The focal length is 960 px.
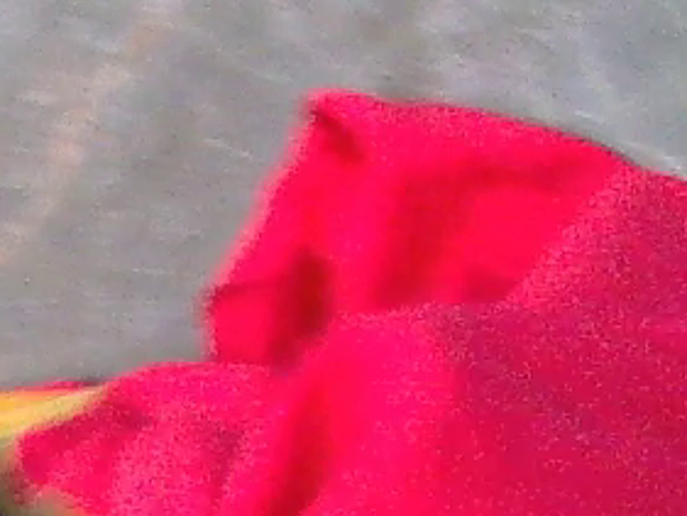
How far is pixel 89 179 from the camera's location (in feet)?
1.257

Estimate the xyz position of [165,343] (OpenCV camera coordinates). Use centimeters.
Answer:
(-6.8, 3.3, 35.7)

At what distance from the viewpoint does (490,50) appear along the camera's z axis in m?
0.275

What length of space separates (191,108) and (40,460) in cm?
18.2

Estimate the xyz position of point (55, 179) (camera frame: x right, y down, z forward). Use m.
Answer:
(-0.123, -0.033, 0.397)

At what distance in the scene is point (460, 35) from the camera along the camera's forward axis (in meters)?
0.280

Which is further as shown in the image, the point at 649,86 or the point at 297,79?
the point at 297,79

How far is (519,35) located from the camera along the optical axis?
26.9cm

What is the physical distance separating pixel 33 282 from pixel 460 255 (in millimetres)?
221

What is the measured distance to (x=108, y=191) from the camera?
1.235 ft

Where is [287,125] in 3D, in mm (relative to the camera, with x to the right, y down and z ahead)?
(-19, -44, 319)

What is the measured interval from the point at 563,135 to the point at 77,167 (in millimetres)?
211

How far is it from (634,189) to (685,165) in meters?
0.017

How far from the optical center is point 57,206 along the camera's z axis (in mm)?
398

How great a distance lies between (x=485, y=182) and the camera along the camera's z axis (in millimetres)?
261

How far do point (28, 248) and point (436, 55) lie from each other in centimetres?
21.5

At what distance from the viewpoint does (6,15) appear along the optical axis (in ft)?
1.373

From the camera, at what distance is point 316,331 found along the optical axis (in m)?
0.297

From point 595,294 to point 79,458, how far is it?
4.68 inches
